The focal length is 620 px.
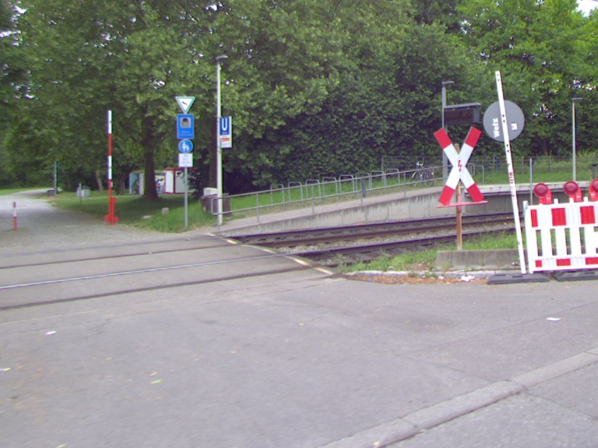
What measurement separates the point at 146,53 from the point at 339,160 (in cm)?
936

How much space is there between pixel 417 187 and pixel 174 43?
1171cm

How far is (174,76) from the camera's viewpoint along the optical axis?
26092 millimetres

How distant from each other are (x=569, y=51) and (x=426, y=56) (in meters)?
17.9

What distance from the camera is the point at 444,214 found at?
73.7 feet

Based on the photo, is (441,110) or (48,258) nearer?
(48,258)

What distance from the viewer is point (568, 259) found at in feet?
28.2

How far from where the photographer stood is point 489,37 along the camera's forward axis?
41.4 meters

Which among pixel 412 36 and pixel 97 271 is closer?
pixel 97 271

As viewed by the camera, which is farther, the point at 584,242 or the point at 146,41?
the point at 146,41

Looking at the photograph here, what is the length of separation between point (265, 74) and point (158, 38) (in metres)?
4.81

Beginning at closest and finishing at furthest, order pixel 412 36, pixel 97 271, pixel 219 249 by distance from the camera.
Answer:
pixel 97 271 < pixel 219 249 < pixel 412 36

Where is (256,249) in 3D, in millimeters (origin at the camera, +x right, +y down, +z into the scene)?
(-871, 499, 13300)

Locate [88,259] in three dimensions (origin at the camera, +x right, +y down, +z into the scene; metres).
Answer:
(-4.03, 0.62, 12.73)

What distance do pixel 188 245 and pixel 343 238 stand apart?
4194mm

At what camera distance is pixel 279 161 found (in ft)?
93.6

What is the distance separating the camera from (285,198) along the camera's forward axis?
73.8ft

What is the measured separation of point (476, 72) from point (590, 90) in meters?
12.7

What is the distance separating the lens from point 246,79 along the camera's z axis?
2703 cm

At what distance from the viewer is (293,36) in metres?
26.4

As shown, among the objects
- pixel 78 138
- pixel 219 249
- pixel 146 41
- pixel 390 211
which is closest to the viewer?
pixel 219 249

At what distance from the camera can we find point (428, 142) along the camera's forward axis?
30.1 m

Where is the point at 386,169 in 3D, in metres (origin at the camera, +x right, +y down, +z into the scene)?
(3.68, -2.17, 25.91)
